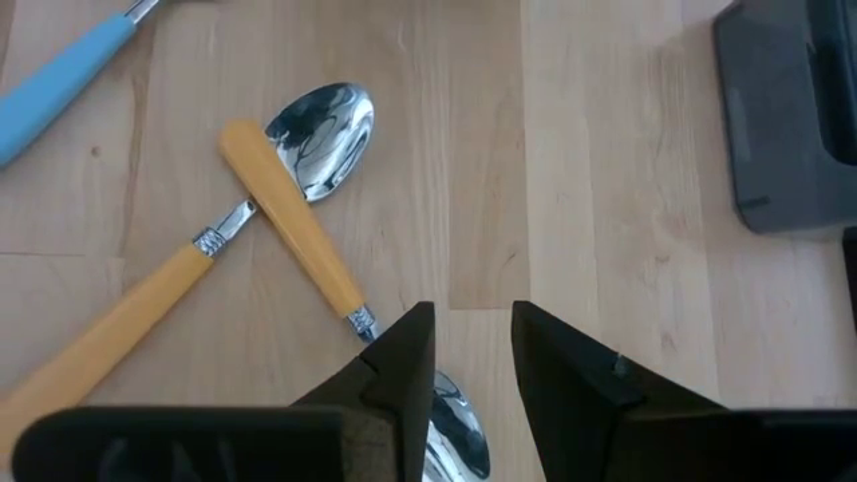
Operator: Which would be the incorrect pick if the instruction was 'take the one on the right in this view', the teal handle at column 40, row 98 or the orange handle at column 251, row 155?
Robot: The teal handle
Operator: What sign is the orange handle at column 251, row 155's horizontal offset from centre if leftward counts as positive, positive or negative?
Robot: Positive
